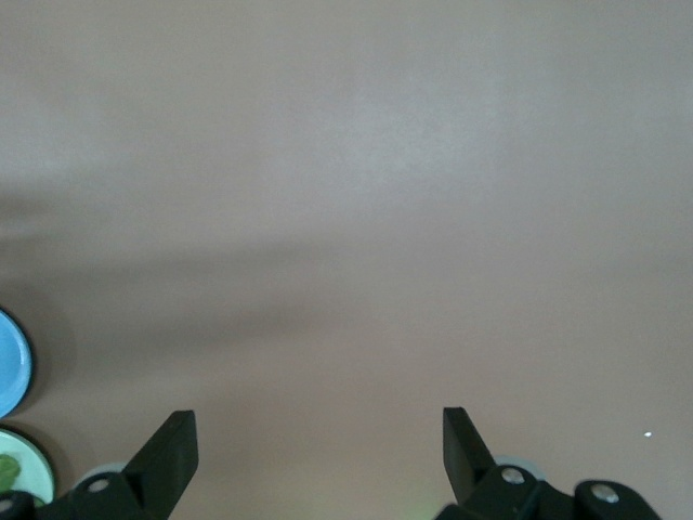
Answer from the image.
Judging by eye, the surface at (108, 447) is 0.641 metres from the camera.
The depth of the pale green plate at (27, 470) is 0.628 metres.
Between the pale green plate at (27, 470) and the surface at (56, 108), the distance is 0.533 metres.
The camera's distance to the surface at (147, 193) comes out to 0.576 metres.
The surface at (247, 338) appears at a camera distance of 0.618 metres.
